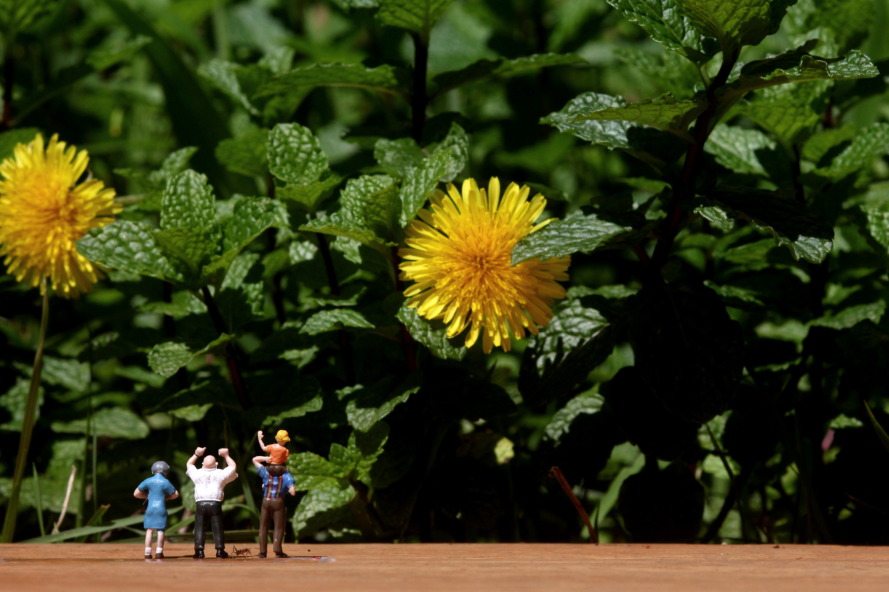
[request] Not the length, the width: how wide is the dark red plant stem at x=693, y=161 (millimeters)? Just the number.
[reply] 3
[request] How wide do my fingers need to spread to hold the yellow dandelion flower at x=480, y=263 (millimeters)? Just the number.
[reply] 36
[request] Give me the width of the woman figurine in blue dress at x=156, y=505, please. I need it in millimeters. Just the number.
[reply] 8
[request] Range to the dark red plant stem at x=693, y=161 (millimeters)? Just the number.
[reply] 237
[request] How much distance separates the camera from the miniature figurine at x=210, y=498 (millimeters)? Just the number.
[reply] 201
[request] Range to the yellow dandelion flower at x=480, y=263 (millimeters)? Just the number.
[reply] 234
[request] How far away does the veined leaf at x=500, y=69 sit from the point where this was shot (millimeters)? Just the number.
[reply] 270
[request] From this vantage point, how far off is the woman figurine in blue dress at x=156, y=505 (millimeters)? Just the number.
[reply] 201
